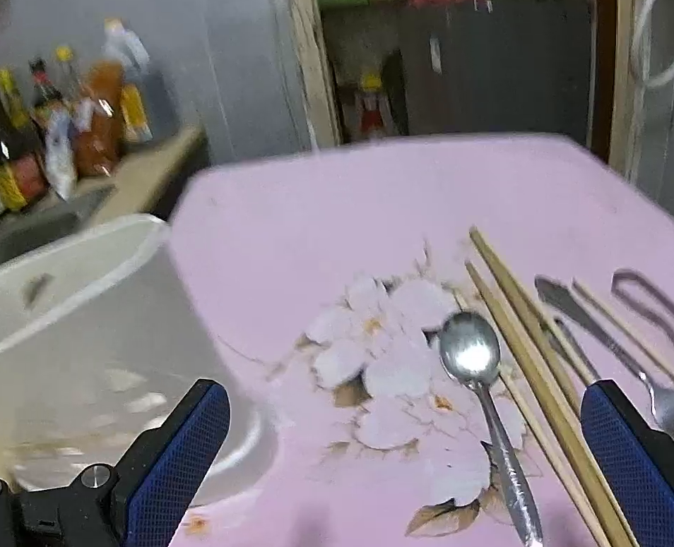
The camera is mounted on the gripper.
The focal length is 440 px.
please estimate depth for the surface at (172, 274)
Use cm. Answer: 15.7 centimetres
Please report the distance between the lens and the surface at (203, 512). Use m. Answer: 0.191 metres
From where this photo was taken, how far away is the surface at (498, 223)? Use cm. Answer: 34.0 centimetres
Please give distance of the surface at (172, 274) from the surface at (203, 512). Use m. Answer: 0.125 metres
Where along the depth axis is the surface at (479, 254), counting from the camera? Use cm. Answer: 31.3 centimetres
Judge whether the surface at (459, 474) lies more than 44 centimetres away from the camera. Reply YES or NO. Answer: NO
